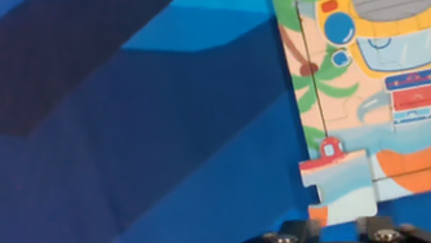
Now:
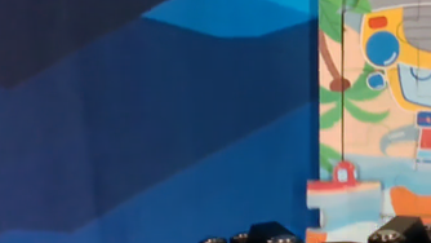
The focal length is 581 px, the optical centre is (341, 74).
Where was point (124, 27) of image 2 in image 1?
[108, 62]
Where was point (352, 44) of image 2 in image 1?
[311, 30]
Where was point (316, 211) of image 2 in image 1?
[313, 187]
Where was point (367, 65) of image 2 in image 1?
[329, 46]
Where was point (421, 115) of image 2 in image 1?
[388, 80]
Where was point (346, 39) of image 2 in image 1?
[305, 27]
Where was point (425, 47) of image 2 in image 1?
[377, 18]
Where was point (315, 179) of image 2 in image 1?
[306, 159]
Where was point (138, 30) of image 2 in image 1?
[121, 61]
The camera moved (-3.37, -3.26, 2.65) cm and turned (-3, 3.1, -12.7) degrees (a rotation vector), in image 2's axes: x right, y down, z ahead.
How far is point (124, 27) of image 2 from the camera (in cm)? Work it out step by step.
Match in image 1: (108, 62)
Lens distortion: small
Without the rotation = (108, 62) rotated by (3, -3.1, 12.7) degrees = (82, -25)
Shift in y = -25 - 27 = -52 px
Pixels from centre = -25 - 74 = -99 px
Depth = (focal length * move down - pixels from centre * move ahead) / shift = (581 * (-3.26) - (-99) * 2.65) / (-52) = (-1894.06 - (-262.35)) / (-52) = -1631.71 / (-52) = 31.4 cm
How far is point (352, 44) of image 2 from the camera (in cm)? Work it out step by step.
Match in image 1: (311, 30)
Lens distortion: small
Without the rotation = (311, 30) rotated by (3, -3.1, 12.7) degrees = (293, -10)
Shift in x = 293 - 352 = -59 px
Pixels from centre = 293 - 341 = -48 px
Depth = (focal length * move right - pixels from centre * move ahead) / shift = (581 * (-3.37) - (-48) * 2.65) / (-59) = (-1957.97 - (-127.2)) / (-59) = -1830.77 / (-59) = 31.0 cm
